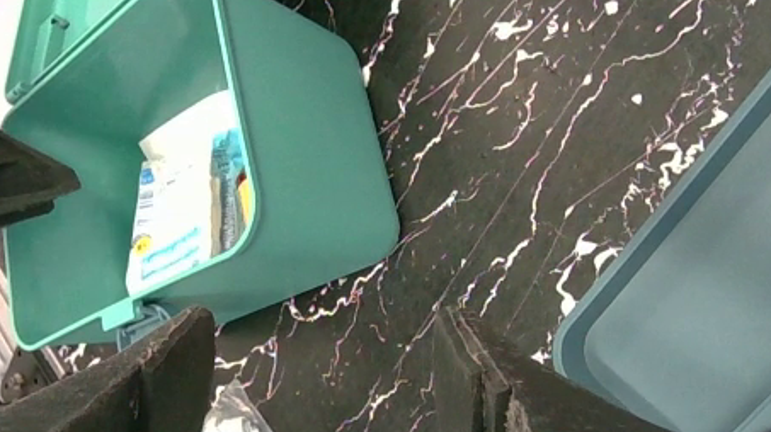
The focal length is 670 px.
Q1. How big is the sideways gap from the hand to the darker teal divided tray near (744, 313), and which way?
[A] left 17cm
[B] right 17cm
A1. B

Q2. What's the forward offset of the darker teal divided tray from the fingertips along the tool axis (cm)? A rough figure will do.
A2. 7cm

